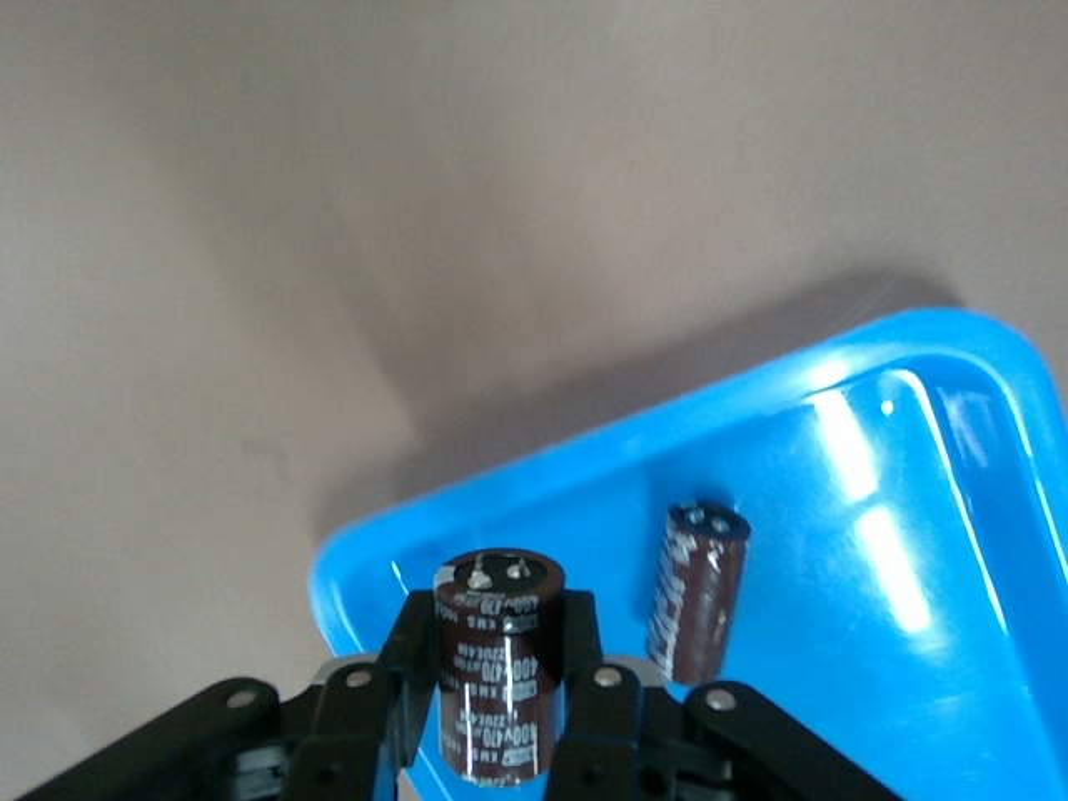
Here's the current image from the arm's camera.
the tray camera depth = 8.9 inches.
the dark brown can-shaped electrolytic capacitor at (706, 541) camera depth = 8.4 inches.
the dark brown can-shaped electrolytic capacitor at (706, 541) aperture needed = 1.1 inches.
